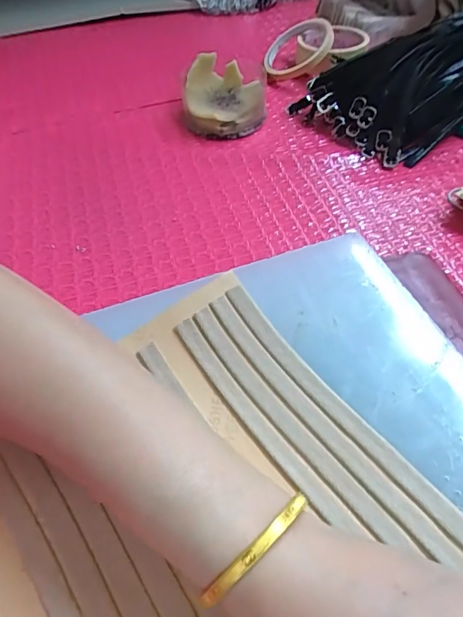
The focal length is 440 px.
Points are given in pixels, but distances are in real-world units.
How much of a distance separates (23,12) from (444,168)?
871mm

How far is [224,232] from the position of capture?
1.295 feet

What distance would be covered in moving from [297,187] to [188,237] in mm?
121

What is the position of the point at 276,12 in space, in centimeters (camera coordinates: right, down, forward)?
(7.4, -48.5, 71.9)

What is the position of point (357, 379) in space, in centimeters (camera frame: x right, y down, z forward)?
(7.3, 4.1, 25.4)

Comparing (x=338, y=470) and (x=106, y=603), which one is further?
(x=338, y=470)

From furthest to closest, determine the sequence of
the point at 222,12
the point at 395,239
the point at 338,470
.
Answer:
the point at 222,12, the point at 395,239, the point at 338,470

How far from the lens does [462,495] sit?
0.702ft

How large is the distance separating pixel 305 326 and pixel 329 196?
7.56 inches

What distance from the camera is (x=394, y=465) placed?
0.722 ft

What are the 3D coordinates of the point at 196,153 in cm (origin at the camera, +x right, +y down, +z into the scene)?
(-3.7, -16.5, 46.8)

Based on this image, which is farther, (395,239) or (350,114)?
(350,114)

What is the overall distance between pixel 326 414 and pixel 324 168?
29.1cm

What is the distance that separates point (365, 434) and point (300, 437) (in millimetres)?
34

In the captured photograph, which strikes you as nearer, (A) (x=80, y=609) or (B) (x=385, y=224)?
(A) (x=80, y=609)

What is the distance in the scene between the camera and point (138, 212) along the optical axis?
415 mm

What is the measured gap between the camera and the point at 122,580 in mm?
195

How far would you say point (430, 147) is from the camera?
45.1 cm

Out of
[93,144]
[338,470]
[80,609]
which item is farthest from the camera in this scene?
[93,144]

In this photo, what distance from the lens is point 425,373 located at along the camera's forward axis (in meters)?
0.255

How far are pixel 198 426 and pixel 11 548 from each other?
0.108 m

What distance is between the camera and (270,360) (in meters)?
0.255

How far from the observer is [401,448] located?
0.751 ft
